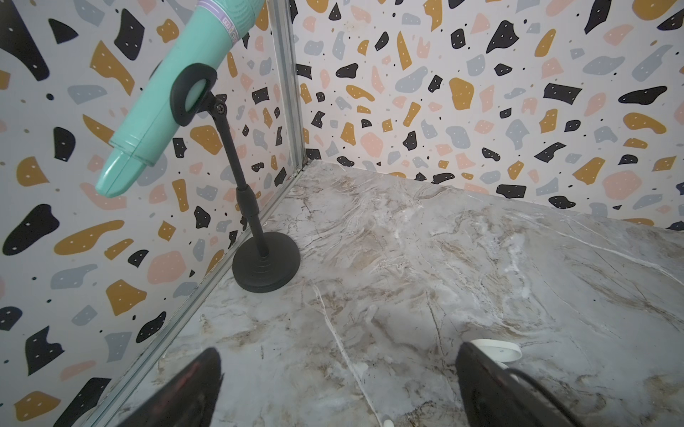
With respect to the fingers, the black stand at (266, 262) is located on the left.
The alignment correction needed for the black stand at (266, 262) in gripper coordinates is 11.9 centimetres to the left and 14.8 centimetres down.
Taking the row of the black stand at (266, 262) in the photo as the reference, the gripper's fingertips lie below it.
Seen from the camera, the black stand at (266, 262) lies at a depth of 39.6 centimetres.
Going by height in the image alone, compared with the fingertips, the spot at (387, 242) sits higher.
